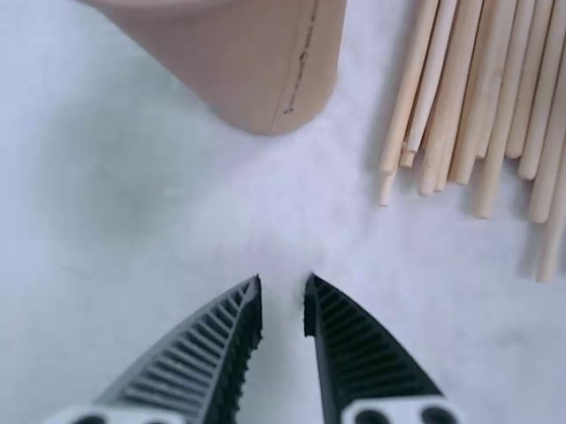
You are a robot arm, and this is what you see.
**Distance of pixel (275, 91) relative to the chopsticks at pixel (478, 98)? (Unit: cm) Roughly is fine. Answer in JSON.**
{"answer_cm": 7}

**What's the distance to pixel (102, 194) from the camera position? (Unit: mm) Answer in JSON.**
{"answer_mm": 167}

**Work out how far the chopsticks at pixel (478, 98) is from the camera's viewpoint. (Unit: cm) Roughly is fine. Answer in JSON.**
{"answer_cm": 14}

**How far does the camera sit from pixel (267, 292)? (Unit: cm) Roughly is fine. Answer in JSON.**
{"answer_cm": 15}

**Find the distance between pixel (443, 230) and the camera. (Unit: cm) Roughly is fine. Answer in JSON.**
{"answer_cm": 14}

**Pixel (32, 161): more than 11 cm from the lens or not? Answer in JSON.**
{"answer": true}

